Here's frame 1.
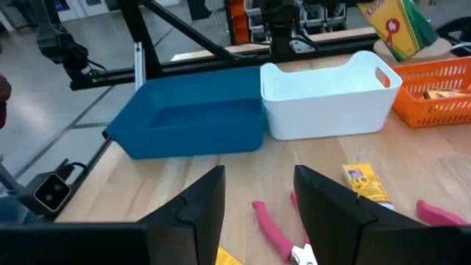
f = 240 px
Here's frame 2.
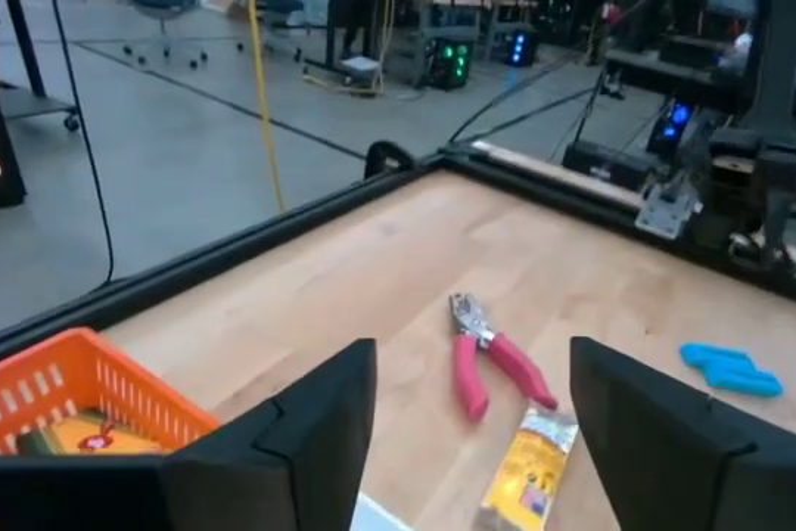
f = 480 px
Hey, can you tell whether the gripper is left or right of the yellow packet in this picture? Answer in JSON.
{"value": "left"}
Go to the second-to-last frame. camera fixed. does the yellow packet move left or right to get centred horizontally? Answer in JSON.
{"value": "left"}
